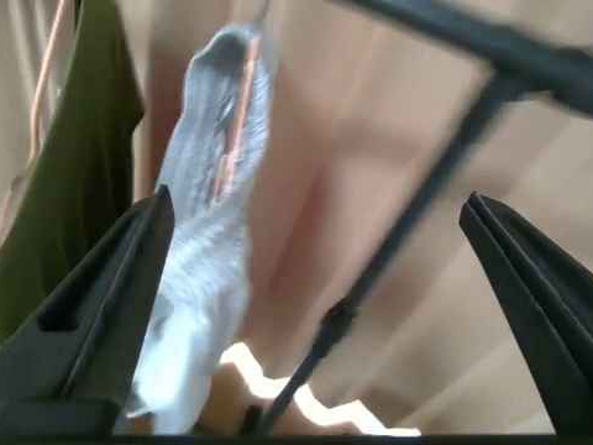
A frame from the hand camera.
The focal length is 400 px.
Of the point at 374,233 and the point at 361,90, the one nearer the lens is the point at 361,90.
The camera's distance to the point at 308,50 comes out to 541 millimeters.
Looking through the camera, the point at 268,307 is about 1029 millimeters away.
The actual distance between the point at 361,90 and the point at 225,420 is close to 910 millimeters.
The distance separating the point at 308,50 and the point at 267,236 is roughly 401 millimeters.
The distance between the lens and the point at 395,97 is 558 millimeters.
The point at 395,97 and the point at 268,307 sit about 647 millimeters from each other.
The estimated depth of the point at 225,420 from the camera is 1058 millimeters.
